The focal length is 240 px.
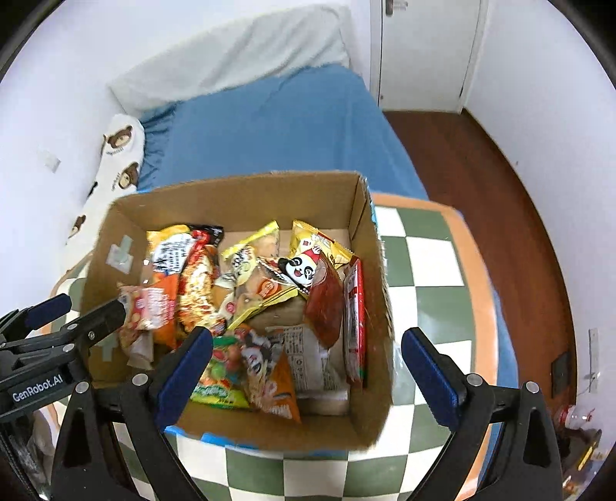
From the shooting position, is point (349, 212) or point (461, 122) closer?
point (349, 212)

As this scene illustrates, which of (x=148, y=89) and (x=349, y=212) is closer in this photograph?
(x=349, y=212)

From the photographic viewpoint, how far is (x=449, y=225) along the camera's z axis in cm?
33.3

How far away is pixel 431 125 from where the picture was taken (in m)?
1.485

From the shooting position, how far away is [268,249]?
0.279m

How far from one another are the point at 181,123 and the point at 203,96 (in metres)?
0.263

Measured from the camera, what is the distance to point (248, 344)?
220 mm

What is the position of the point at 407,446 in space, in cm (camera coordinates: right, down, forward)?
(12.6, 23.2, 21.3)

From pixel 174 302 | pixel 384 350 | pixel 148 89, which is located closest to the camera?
pixel 384 350

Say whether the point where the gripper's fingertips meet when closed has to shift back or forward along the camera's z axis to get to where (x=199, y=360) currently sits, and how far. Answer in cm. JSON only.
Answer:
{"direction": "back", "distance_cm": 3.4}

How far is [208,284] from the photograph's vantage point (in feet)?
0.877

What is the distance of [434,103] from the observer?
1.478m

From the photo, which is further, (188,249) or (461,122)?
(461,122)

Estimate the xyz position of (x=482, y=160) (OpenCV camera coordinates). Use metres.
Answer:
(1.349, -0.784, 1.331)

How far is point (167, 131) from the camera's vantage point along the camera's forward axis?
39.99 inches

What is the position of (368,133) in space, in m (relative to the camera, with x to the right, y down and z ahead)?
(0.239, -0.503, 0.815)

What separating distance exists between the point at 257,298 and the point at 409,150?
62.57 inches

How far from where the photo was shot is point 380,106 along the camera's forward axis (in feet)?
5.039

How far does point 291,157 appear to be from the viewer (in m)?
0.819

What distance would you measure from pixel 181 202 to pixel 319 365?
0.245 metres

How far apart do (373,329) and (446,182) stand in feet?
4.854

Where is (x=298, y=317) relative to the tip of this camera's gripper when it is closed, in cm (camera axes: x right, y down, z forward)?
(-1.1, 2.8, 14.5)

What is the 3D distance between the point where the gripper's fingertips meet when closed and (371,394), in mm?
109

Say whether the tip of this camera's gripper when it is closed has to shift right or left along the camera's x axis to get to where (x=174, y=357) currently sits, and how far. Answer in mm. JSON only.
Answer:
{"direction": "left", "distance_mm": 56}

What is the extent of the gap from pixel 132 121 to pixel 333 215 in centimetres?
146.2

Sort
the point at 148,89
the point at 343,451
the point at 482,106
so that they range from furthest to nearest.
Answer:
the point at 482,106
the point at 148,89
the point at 343,451

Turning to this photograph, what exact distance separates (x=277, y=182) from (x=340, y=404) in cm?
25.1
